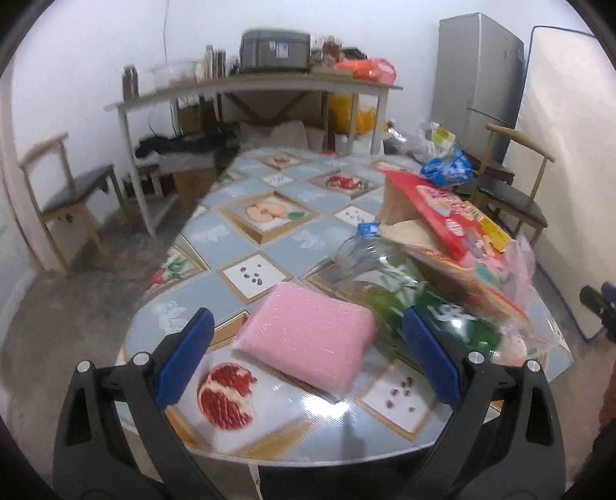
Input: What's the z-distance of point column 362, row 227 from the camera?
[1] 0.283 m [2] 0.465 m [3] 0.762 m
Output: 1
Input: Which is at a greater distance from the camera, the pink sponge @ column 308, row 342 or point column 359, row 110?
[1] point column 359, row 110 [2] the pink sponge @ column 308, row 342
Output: 1
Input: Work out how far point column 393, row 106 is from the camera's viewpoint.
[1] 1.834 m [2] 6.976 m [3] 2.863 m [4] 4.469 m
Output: 1
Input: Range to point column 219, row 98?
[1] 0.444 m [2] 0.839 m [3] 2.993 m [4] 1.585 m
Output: 4
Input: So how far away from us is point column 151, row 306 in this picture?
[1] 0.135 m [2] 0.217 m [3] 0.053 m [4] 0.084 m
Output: 2
